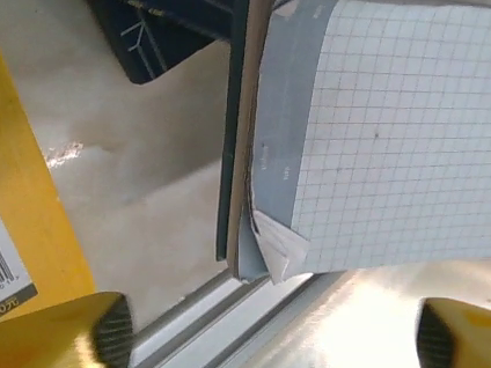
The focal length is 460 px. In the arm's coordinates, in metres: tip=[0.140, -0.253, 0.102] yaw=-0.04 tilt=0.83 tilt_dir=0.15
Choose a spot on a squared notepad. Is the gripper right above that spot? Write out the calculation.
Squared notepad: at (417, 137)
Spot straight below the gripper: (76, 194)
Error right in the picture ≈ 0.074 m
Error up in the picture ≈ 0.022 m
Picture right, in the arm's axes = (cos(yaw), sin(yaw)) = (cos(-0.04), sin(-0.04)) = (0.999, -0.040)
Picture up, in the arm's axes = (-sin(yaw), cos(yaw)) = (0.040, 0.999)
Move = error right × picture right + error up × picture up = 0.074 × (0.999, -0.040) + 0.022 × (0.040, 0.999) = (0.075, 0.019) m
Goal = tip + move = (0.140, -0.253) + (0.075, 0.019) = (0.215, -0.234) m
Distance to move = √(0.075² + 0.019²) = 0.077 m
Lined up (within 0.02 m)? 0.077 ≥ 0.02, so no
